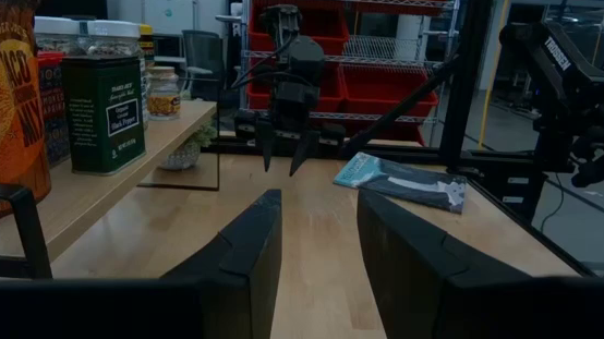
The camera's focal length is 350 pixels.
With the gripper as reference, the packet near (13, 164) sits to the left.
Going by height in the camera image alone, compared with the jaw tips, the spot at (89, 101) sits higher.
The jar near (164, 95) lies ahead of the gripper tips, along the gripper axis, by 30.2 cm.
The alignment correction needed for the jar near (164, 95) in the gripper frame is 15.8 cm to the left and 2.7 cm down.
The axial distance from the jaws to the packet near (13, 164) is 7.7 cm.
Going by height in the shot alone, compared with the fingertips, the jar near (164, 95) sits higher.
